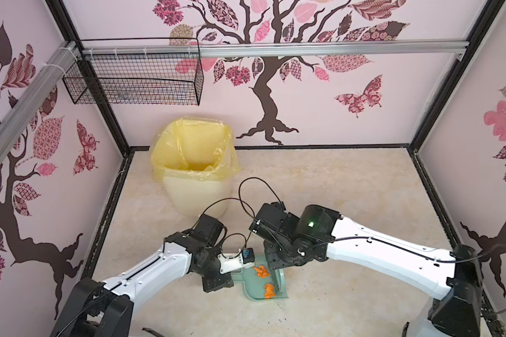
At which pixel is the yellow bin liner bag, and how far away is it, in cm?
(183, 148), 99.9 cm
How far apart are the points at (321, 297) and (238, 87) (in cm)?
73.1
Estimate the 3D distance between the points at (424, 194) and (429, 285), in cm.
73.5
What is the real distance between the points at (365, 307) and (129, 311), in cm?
65.9
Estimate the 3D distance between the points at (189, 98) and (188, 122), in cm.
8.4
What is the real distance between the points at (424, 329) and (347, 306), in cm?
31.7
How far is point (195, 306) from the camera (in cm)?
85.5
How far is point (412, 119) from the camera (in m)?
1.221
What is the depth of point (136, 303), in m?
0.480
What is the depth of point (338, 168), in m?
1.174
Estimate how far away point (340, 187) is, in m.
1.116
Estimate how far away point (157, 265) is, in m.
0.542
